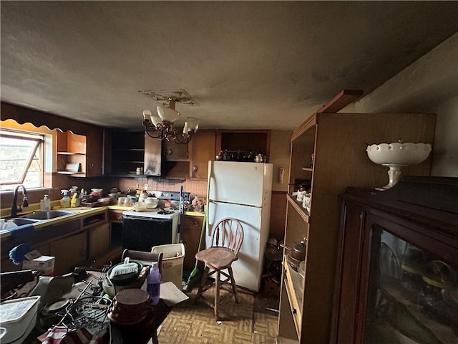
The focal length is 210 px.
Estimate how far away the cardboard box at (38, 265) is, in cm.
140.0
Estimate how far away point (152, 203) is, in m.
3.072
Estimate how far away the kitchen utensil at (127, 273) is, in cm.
118.7
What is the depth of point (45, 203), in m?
2.619
